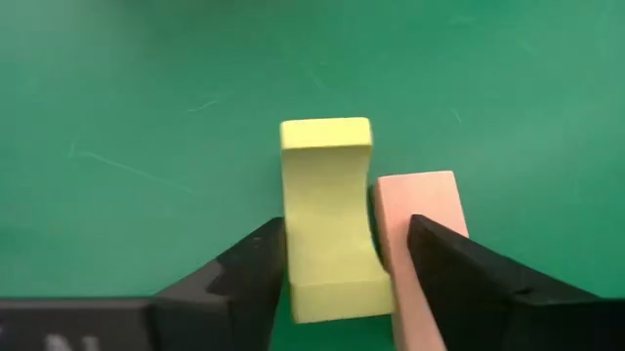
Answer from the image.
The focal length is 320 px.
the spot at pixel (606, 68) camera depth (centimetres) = 14
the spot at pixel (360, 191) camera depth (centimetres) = 10
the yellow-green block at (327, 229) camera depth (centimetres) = 10
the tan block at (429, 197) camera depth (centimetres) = 11
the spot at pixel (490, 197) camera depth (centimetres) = 12
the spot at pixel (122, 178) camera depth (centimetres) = 12
